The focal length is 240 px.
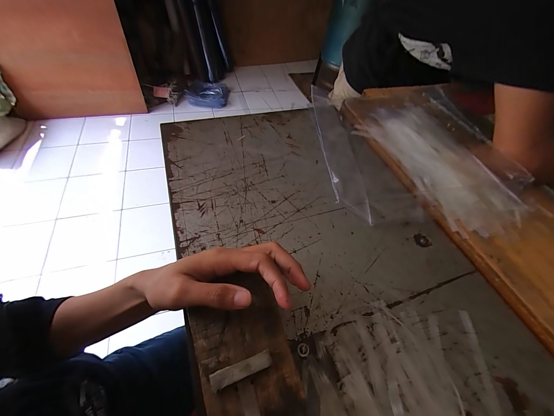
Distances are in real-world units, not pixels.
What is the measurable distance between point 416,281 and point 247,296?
221 mm

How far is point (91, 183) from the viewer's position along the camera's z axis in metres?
1.374

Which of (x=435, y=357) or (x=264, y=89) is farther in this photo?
(x=264, y=89)

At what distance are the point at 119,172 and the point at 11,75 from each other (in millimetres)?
823

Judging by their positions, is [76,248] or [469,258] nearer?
[469,258]

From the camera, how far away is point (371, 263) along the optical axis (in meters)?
0.294

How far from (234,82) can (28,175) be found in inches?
62.63

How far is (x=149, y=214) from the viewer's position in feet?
4.365

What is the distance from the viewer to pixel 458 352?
241mm

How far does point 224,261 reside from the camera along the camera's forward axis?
0.620 ft

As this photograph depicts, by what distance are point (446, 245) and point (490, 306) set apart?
0.258 ft

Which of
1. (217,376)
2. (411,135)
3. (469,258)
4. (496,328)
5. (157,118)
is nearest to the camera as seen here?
(217,376)

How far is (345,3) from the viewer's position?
1.420m

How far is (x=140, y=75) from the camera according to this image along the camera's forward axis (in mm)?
1709

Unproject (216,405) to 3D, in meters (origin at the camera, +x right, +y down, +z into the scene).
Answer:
(-0.041, 0.135, 0.162)

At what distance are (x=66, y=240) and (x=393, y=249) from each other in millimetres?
1515

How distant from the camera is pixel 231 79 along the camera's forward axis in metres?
2.195

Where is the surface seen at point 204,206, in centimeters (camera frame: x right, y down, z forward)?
(-9.8, -0.3, 32.0)

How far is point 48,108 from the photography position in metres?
1.576

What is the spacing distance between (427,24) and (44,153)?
196.8cm

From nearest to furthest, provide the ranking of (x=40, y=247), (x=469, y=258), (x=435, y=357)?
(x=435, y=357)
(x=469, y=258)
(x=40, y=247)

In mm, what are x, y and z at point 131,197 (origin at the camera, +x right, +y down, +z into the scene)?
(-819, -57, 1337)

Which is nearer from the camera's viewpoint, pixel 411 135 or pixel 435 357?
pixel 435 357
